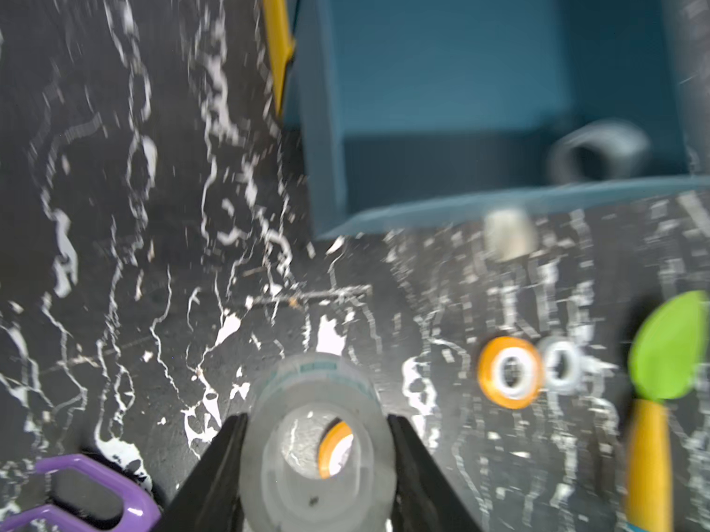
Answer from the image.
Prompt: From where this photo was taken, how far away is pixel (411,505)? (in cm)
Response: 7.3 centimeters

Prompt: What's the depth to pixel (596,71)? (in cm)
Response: 20.1 centimeters

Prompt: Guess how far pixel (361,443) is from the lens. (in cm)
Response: 8.5 centimeters

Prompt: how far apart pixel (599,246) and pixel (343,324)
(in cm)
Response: 26.3 centimeters

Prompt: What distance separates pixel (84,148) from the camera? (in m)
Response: 0.194 meters

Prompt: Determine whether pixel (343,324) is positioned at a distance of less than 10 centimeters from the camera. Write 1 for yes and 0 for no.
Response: 0

